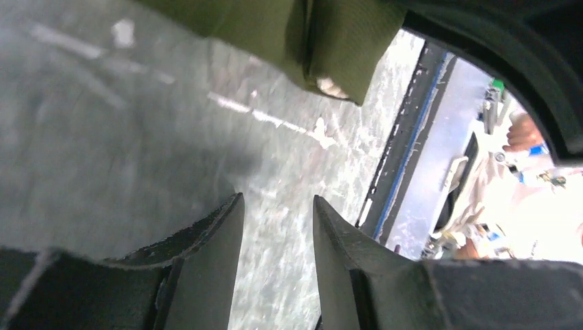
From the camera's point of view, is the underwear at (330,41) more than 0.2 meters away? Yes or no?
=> no
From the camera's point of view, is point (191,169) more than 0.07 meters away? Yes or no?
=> yes
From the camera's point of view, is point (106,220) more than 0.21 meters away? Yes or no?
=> no
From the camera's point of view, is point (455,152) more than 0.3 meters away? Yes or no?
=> yes
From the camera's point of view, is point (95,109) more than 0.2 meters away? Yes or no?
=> no
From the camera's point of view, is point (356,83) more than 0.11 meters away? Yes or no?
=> yes
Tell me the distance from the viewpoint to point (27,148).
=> roughly 0.082 meters
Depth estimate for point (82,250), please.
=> roughly 0.103 meters
